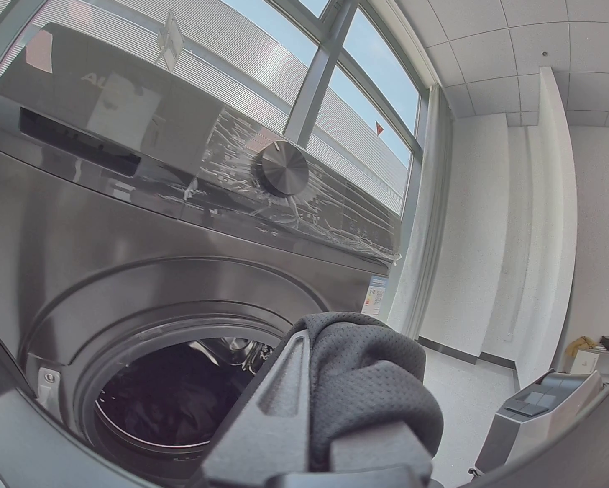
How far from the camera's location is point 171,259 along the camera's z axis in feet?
0.577

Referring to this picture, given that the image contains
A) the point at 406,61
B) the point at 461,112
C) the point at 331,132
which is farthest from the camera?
the point at 461,112

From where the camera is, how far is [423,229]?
1.784 metres

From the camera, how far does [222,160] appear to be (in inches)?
7.03

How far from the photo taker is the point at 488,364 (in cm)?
168.2

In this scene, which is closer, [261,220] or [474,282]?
[261,220]

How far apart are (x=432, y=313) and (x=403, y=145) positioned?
182.2 cm

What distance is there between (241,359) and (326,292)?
447 millimetres

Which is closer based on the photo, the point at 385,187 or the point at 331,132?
the point at 331,132

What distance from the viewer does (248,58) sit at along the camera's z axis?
852mm

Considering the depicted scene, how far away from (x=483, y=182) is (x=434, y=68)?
1.367 metres

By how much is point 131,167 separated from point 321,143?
1179mm

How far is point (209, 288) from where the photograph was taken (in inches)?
8.15

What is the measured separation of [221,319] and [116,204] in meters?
0.147

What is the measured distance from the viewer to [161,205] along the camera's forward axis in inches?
6.23

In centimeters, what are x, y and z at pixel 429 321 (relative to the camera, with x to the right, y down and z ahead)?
(137.1, 88.4, 214.9)

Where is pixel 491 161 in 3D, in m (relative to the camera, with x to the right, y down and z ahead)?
(2.131, -0.877, 1.844)

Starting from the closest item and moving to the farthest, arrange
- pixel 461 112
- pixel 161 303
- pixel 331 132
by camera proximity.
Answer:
pixel 161 303 → pixel 331 132 → pixel 461 112

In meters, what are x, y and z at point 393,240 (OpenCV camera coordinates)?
(0.164, -0.004, 0.381)

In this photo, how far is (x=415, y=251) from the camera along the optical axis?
1.798 metres

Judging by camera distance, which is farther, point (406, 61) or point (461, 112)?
point (461, 112)

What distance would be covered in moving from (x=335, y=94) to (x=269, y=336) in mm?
1438

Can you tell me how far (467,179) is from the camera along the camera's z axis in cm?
203.2
